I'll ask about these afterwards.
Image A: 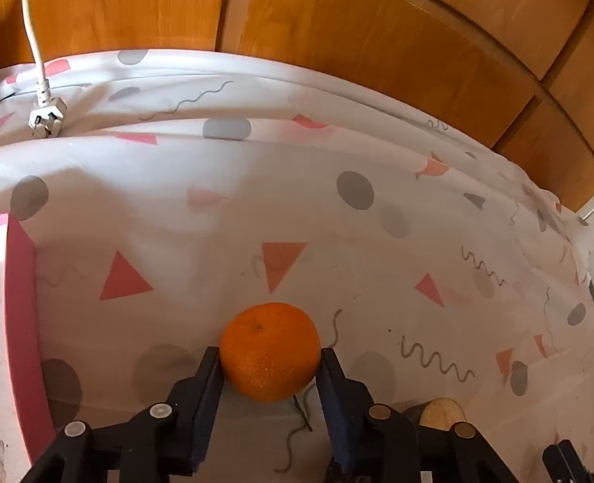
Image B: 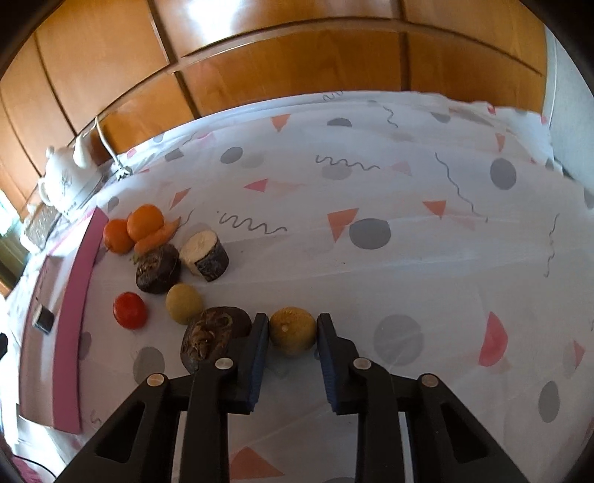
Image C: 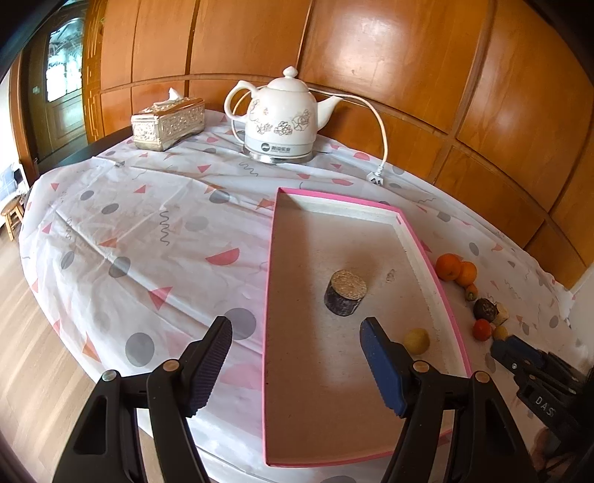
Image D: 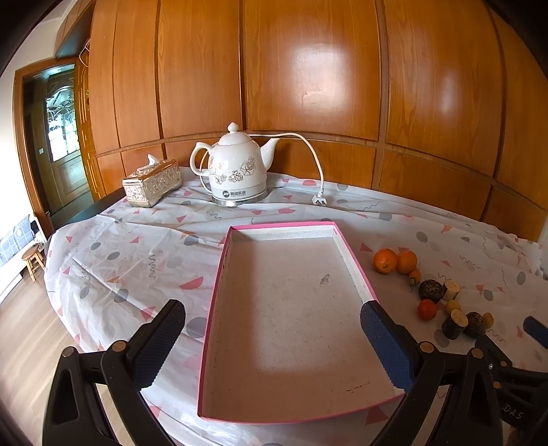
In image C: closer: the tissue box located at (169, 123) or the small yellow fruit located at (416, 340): small yellow fruit
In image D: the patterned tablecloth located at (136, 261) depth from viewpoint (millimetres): 336
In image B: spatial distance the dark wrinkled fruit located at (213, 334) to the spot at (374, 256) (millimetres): 111
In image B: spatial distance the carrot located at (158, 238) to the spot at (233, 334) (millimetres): 134
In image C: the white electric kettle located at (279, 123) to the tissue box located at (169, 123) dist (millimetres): 264
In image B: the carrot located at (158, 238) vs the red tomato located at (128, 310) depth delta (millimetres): 51
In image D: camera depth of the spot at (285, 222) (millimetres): 403
